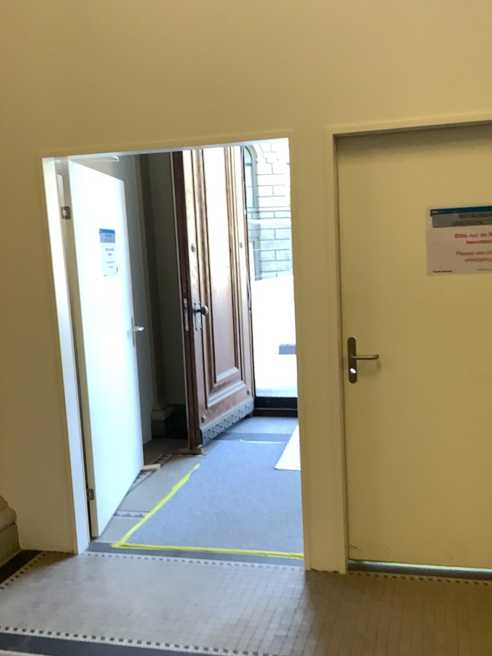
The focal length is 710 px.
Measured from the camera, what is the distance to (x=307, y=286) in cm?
317

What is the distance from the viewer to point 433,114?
9.62 ft

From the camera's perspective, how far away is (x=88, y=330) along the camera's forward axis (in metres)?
3.81

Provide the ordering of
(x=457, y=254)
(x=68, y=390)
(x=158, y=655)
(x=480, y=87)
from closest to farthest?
(x=158, y=655) → (x=480, y=87) → (x=457, y=254) → (x=68, y=390)

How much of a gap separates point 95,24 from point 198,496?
2689 mm

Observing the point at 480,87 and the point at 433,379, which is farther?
the point at 433,379

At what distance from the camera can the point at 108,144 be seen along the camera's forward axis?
132 inches

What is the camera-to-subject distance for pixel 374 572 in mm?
3293

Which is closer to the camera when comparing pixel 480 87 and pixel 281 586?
pixel 480 87

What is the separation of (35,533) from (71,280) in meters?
1.35

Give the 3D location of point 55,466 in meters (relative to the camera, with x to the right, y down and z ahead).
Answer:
(-0.99, 0.72, 3.66)

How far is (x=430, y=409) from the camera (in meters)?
3.20

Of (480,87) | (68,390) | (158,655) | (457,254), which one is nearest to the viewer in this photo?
(158,655)

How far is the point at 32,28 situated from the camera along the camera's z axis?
3.38 metres

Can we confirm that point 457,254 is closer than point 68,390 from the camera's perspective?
Yes

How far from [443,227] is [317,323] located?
69 cm

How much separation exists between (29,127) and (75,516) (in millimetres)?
1960

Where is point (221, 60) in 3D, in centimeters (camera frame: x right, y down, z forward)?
(-11, -118, 315)

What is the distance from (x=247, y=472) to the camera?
15.6ft

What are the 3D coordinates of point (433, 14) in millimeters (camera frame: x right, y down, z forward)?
(765, -1273, 2892)

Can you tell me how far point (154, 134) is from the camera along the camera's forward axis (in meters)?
3.29

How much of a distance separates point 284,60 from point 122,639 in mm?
2504

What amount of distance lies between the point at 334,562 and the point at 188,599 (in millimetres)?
712
